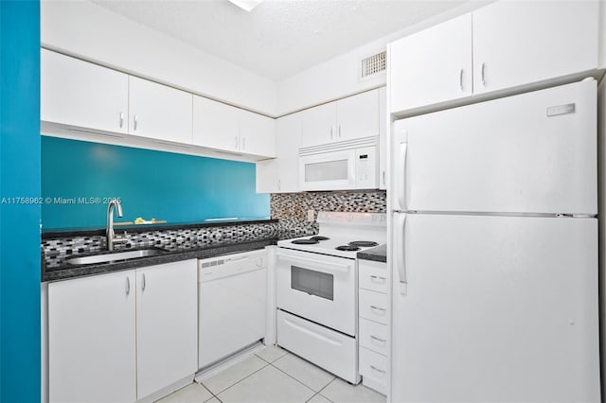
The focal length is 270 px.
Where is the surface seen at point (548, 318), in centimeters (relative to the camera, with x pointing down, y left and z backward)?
(50, -105, -116)

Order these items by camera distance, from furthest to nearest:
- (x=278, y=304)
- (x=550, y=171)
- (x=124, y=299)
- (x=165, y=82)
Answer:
(x=278, y=304) > (x=165, y=82) > (x=124, y=299) > (x=550, y=171)

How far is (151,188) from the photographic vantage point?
2418 mm

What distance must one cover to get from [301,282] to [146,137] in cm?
162

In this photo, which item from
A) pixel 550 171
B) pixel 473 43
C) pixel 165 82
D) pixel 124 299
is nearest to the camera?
pixel 550 171

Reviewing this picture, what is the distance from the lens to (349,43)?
7.29ft

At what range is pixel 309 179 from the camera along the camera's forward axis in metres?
2.57

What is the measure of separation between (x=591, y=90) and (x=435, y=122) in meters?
0.58

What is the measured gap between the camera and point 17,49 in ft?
4.16

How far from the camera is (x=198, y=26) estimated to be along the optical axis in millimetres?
1956

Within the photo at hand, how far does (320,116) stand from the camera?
252 cm

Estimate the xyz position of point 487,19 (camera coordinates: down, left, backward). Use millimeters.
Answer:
(-892, -901, -1339)

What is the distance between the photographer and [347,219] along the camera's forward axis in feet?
8.55

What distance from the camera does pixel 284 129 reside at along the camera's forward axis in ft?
9.30

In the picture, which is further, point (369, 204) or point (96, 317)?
point (369, 204)

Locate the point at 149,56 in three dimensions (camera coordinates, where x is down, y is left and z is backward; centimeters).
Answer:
(-104, 110, -195)

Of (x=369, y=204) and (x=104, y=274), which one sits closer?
(x=104, y=274)

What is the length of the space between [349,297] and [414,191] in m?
0.90

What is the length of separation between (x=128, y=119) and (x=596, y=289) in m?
2.64

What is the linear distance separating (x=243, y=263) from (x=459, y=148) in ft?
5.76

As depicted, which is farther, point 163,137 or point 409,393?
point 163,137

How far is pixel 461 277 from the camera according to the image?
139 cm

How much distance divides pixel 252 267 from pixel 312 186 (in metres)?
0.89
